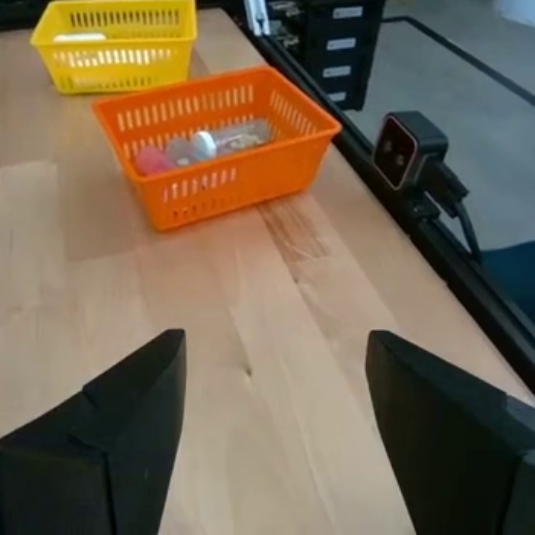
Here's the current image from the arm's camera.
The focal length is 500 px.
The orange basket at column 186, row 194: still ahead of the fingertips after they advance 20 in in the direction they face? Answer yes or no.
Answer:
no
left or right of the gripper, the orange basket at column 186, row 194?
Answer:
left
